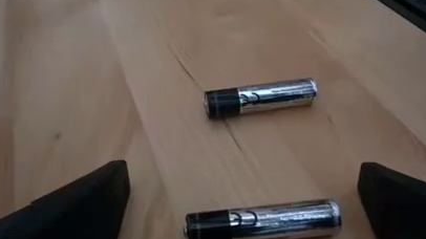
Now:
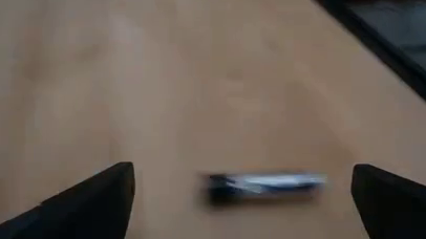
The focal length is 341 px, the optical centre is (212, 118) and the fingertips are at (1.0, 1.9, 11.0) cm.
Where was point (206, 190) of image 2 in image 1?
[206, 105]
